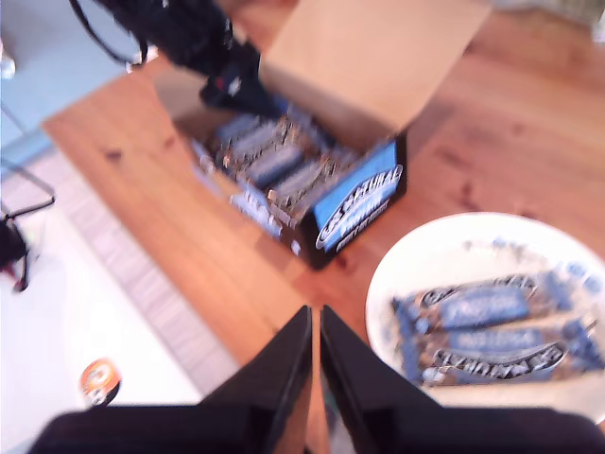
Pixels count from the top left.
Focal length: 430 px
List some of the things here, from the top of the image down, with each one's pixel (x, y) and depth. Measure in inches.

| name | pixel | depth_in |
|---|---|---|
| cardboard snack box | [358, 73] | 17.8 |
| blue snack bar | [267, 170] | 19.1 |
| blue snack bar | [314, 173] | 19.2 |
| white plate | [456, 249] | 15.7 |
| blue snack bar | [514, 297] | 13.6 |
| blue snack bar | [566, 351] | 12.3 |

